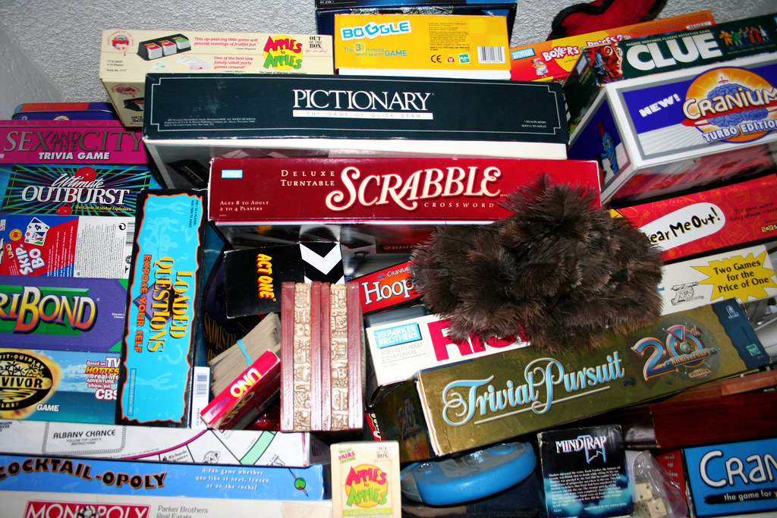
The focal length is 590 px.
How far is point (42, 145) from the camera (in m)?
0.689
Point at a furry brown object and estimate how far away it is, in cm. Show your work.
Location: (541, 271)
Edge pixels: (413, 274), (659, 269)
Span in pixels = sqrt((659 - 413)^2 + (274 - 269)^2) = 246 px
Physical span ≈ 20.2 cm
Distance from the camera = focal length * physical span / span in pixels = 590 * 20.2 / 246 = 48.4 cm
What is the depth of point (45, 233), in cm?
62.7
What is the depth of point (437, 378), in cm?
54.5
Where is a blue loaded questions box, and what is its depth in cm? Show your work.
Location: (163, 309)
Edge pixels: (149, 423), (174, 190)
Span in pixels = sqrt((174 - 149)^2 + (423 - 190)^2) = 234 px
Physical span ≈ 22.2 cm
Distance from the camera = focal length * physical span / span in pixels = 590 * 22.2 / 234 = 56.0 cm
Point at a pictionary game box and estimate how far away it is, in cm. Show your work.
Location: (345, 117)
Edge pixels: (146, 120), (565, 117)
Span in pixels = sqrt((565 - 146)^2 + (120 - 117)^2) = 419 px
Physical span ≈ 43.2 cm
Distance from the camera = focal length * physical span / span in pixels = 590 * 43.2 / 419 = 60.8 cm
